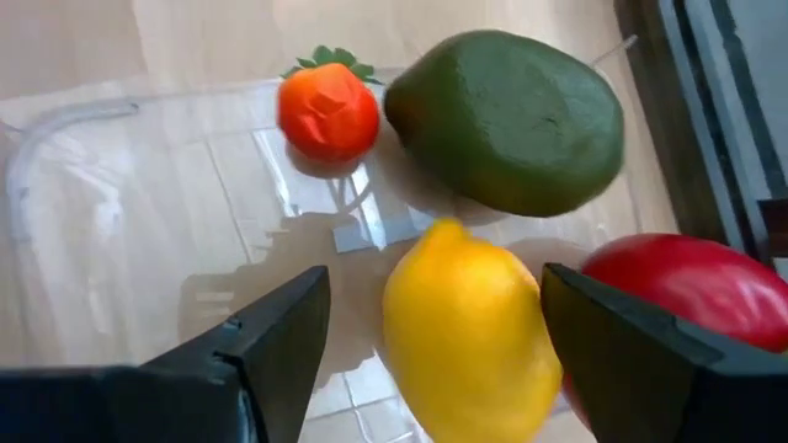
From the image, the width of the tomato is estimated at 3.1 cm.
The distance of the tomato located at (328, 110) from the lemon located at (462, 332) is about 7.2 cm.
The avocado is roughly 7.0 cm across.
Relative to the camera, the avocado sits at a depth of 11.1 cm.
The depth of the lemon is 10.1 cm.
